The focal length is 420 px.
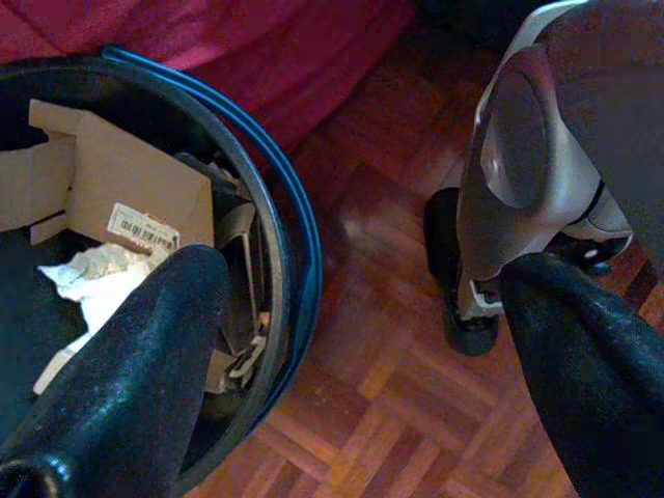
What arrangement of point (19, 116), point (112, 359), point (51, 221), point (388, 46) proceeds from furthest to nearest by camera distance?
point (388, 46)
point (51, 221)
point (19, 116)
point (112, 359)

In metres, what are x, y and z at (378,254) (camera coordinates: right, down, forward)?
(0.061, 0.008, 0.546)

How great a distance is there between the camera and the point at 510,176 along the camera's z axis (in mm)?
207

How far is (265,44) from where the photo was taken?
34.4cm

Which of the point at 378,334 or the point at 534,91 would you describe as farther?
the point at 378,334

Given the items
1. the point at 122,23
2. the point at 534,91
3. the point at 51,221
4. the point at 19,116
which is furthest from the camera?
the point at 51,221

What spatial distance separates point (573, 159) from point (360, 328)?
405 millimetres

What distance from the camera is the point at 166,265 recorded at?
8.4 cm

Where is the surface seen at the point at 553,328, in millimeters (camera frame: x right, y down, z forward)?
(42, 15, 78)

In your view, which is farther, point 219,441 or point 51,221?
point 51,221

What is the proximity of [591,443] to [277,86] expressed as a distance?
38.5cm

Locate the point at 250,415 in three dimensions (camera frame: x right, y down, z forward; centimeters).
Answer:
(-4.9, 10.1, 25.4)

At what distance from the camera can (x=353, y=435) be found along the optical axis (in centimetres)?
53.2

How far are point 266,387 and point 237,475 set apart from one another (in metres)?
0.370

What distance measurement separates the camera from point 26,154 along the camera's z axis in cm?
30.2

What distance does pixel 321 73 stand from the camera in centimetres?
43.6

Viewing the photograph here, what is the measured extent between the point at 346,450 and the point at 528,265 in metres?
0.508

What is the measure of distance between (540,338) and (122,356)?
0.248ft

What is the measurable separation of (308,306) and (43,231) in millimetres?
257

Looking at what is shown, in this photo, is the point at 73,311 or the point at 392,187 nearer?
the point at 73,311

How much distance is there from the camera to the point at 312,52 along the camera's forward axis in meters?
0.400

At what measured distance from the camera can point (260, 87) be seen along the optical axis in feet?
1.232

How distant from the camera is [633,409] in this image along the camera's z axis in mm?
59
